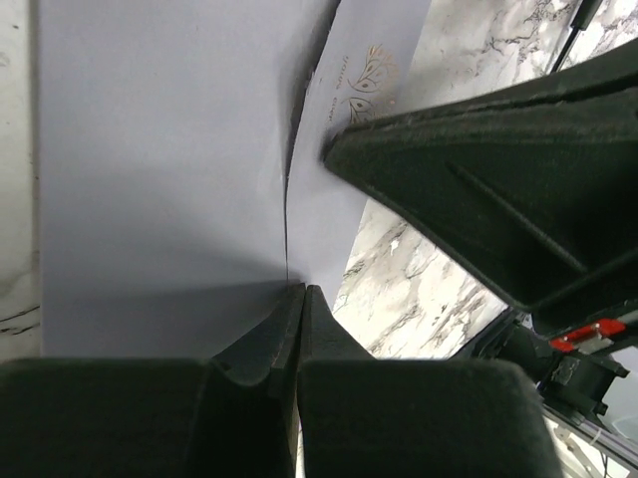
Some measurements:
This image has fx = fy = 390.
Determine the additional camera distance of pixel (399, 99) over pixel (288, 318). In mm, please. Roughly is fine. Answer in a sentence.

Pixel (399, 99) is farther by 38 mm.

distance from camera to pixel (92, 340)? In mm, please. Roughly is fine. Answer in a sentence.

Pixel (92, 340) sits about 98 mm away.

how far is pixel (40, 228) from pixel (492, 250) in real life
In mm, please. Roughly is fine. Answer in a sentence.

I'd say 121 mm.

